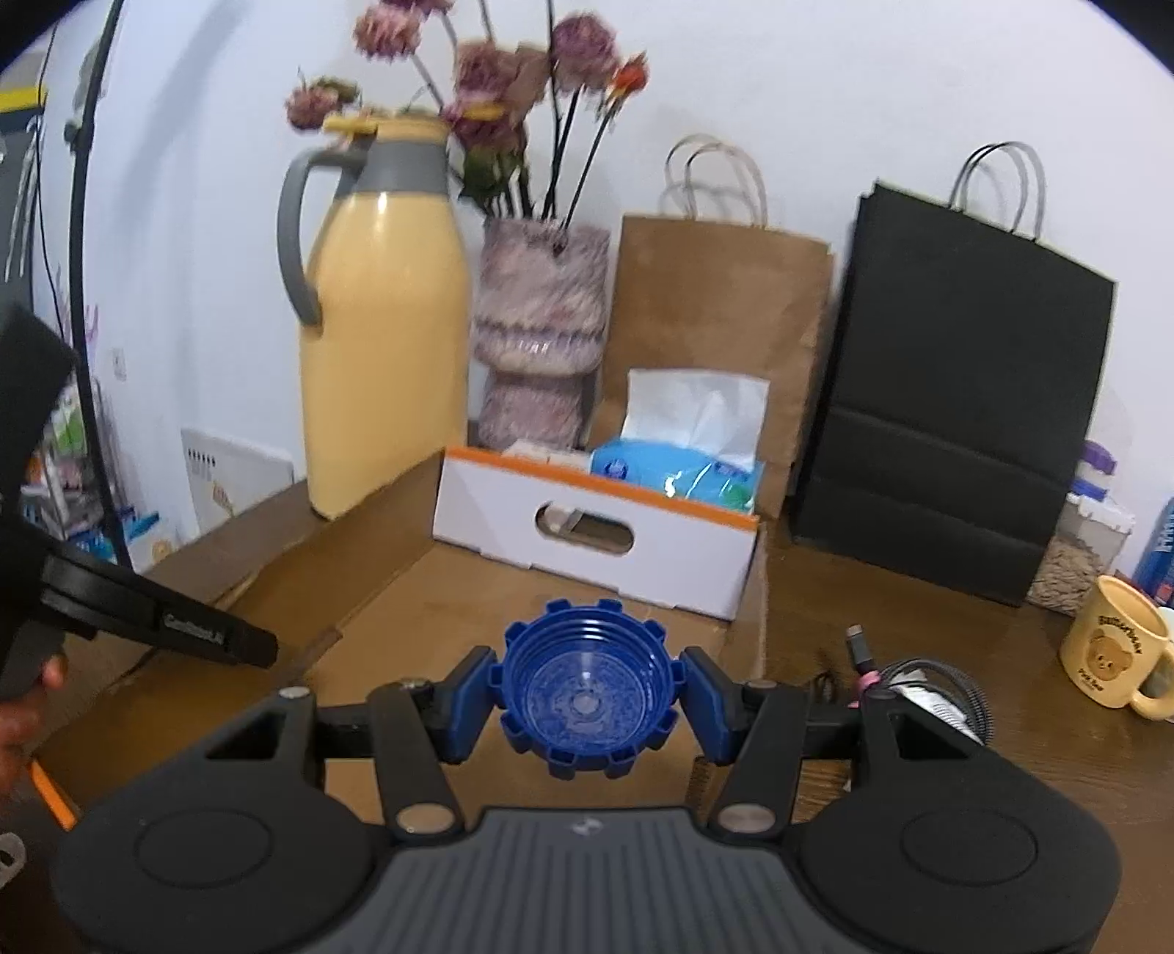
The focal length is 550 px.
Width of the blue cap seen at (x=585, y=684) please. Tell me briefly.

Maybe 1.7 inches.

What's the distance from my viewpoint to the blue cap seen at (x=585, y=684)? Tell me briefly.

Around 5.2 inches.

